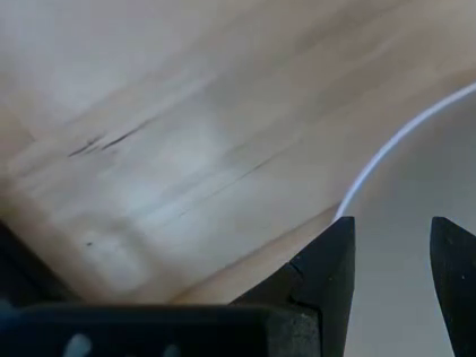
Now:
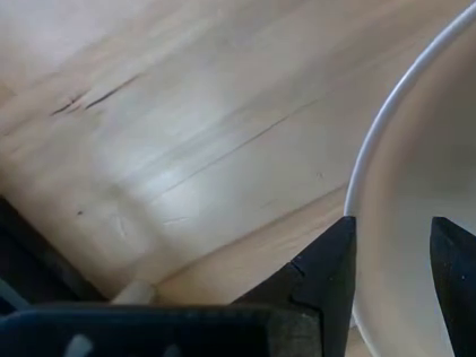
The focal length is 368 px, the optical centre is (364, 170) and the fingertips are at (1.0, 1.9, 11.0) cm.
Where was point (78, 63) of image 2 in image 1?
[96, 111]
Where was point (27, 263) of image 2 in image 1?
[35, 294]
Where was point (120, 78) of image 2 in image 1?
[133, 123]
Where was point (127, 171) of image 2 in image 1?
[135, 204]
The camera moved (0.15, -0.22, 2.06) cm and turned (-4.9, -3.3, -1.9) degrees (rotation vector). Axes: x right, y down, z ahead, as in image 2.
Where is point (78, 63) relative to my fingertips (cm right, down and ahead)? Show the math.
Same point in image 1: (96, 111)
Lens distortion: small
Corrected for the turn = (96, 111) rotated by (4.9, 3.3, 1.9) degrees = (125, 73)
Parallax in x = 125 - 78 = 47 px
Pixels from centre = 125 - 364 = -239 px
Depth = (focal length * move right - pixels from centre * move ahead) / parallax = (368 * 0.15 - (-239) * 2.06) / 47 = (55.2 - (-492.34)) / 47 = 547.54 / 47 = 11.6 cm
Right of the camera = (x - centre x) * depth / focal length = (78 - 364) * 11.6 / 368 = -9.0 cm
Down from the camera = (y - centre y) * depth / focal length = (63 - 170) * 11.6 / 368 = -3.4 cm
Offset = (right, down, depth) - fingertips = (-9.0, -3.4, 11.6) - (1.0, 1.9, 11.0) = (-10.0, -5.3, 0.6) cm
Would closing now pinch that exact spot? no
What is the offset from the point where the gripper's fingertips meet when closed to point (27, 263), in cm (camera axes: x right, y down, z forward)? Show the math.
Same point in image 1: (35, 294)
Lens distortion: small
Corrected for the turn = (35, 294) rotated by (4.9, 3.3, 1.9) degrees = (75, 245)
Parallax in x = 75 - 27 = 48 px
Pixels from centre = 75 - 364 = -289 px
Depth = (focal length * move right - pixels from centre * move ahead) / parallax = (368 * 0.15 - (-289) * 2.06) / 48 = (55.2 - (-595.34)) / 48 = 650.54 / 48 = 13.6 cm
Right of the camera ≈ -12.6 cm
Down from the camera ≈ 3.5 cm
Offset = (right, down, depth) - fingertips = (-12.6, 3.5, 13.6) - (1.0, 1.9, 11.0) = (-13.6, 1.6, 2.6) cm
Would closing now pinch that exact spot? no
